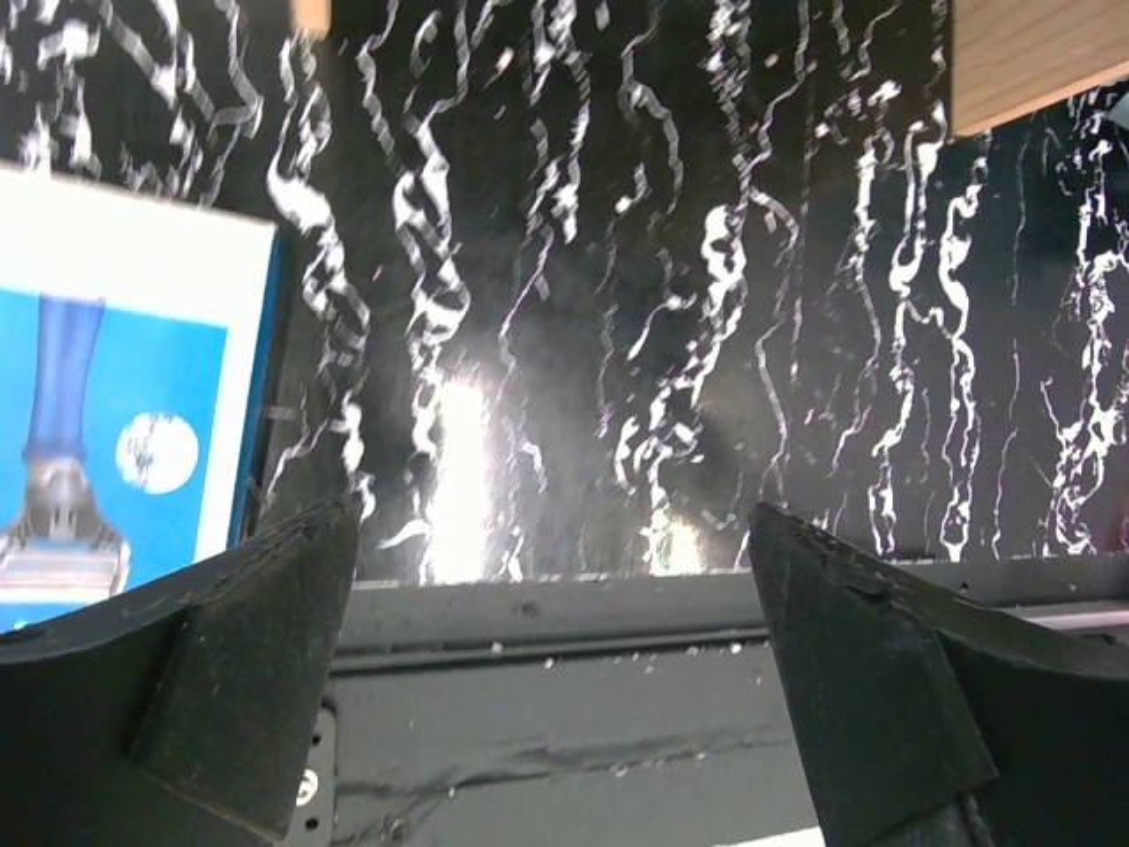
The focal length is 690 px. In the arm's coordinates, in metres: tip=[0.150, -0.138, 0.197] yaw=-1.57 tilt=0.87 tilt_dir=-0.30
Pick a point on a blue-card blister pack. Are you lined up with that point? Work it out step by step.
Blue-card blister pack: at (134, 299)
Spot straight below the gripper: (429, 449)
Gap right in the picture ≈ -0.117 m
Gap up in the picture ≈ 0.062 m
Picture right, in the arm's axes = (cos(yaw), sin(yaw)) = (cos(-1.57), sin(-1.57)) = (0.001, -1.000)
Picture up, in the arm's axes = (-sin(yaw), cos(yaw)) = (1.000, 0.001)
Move = gap right * picture right + gap up * picture up = -0.117 * (0.001, -1.000) + 0.062 * (1.000, 0.001) = (0.062, 0.117) m
Goal = tip + move = (0.150, -0.138) + (0.062, 0.117) = (0.212, -0.021) m
Length of the move = sqrt(0.062^2 + 0.117^2) = 0.132 m
Lined up (within 0.02 m)? 0.132 >= 0.02, so no
